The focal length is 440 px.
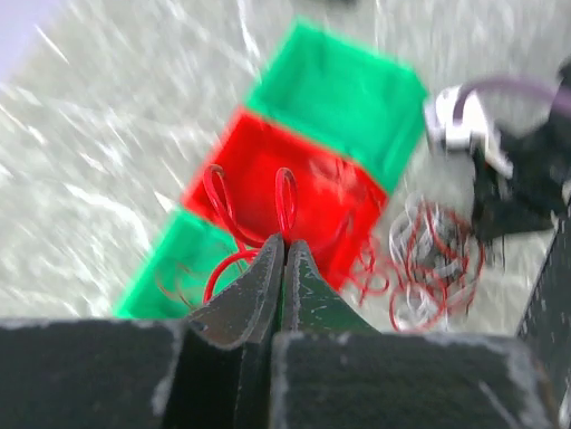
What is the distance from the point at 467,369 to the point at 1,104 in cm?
68.3

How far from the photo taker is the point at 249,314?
0.084 metres

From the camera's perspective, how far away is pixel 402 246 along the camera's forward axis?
0.488 meters

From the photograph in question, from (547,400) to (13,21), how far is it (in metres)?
0.695

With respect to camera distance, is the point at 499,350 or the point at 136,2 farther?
the point at 136,2

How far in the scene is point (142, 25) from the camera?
58.4 centimetres

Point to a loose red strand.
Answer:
(220, 197)

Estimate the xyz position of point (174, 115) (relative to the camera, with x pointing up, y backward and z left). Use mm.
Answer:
(124, -550, 139)

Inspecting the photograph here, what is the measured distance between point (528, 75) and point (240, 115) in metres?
0.362

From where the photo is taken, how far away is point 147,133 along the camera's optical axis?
54.8 cm

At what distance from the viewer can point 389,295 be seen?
0.478m

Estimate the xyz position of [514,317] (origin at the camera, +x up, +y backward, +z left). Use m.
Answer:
(-0.111, -0.461, -0.247)

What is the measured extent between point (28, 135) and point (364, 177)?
1.406 ft

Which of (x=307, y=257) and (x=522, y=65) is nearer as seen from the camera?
(x=307, y=257)

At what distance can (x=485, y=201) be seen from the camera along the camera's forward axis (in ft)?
1.208

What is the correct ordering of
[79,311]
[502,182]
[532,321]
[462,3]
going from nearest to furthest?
[502,182], [532,321], [79,311], [462,3]

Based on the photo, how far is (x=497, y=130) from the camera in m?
0.367

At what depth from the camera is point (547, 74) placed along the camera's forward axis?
51.7 cm
